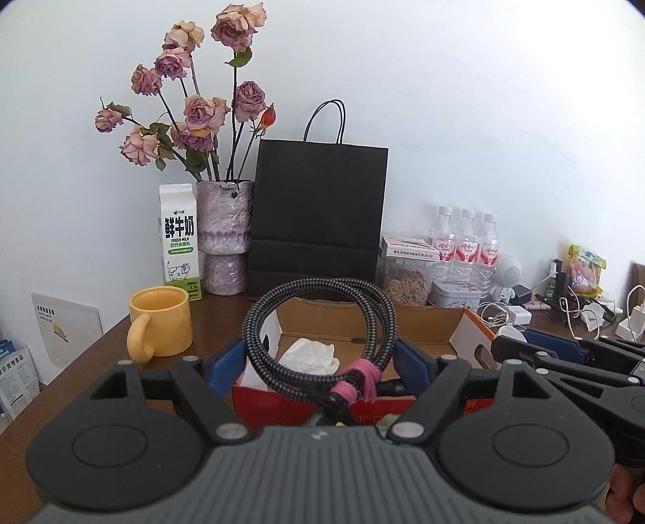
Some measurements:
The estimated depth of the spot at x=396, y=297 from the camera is 0.603 meters.
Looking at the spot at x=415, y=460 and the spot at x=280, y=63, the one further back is the spot at x=280, y=63.
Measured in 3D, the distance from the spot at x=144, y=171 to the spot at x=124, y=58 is 0.371 meters.
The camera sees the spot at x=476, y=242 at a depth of 0.644 meters.
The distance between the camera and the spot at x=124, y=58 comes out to 0.555 meters.
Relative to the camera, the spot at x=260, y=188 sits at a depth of 0.565 meters.
